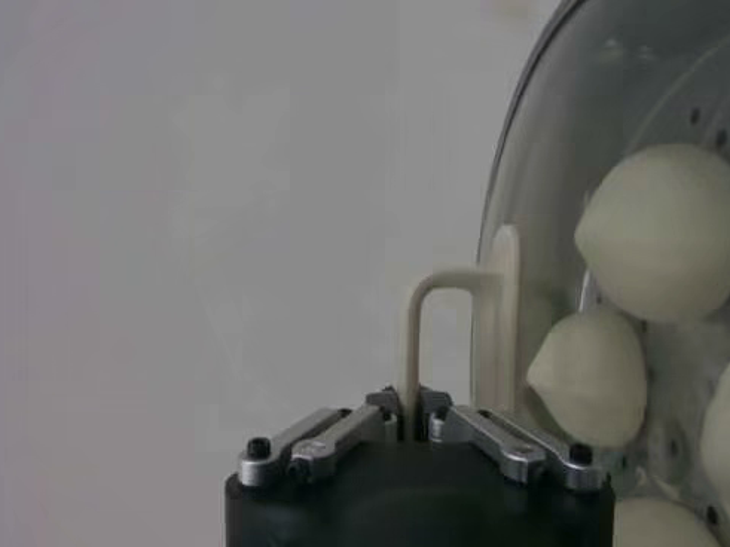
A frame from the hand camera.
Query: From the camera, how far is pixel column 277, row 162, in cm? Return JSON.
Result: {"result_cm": 52.5}
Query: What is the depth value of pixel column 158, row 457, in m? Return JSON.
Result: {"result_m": 0.530}
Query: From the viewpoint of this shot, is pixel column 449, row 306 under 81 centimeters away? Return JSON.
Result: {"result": true}
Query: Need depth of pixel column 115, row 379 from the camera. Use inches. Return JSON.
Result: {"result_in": 20.9}
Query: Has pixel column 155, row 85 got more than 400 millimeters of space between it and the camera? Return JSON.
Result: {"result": true}
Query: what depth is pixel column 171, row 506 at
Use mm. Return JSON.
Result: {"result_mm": 526}
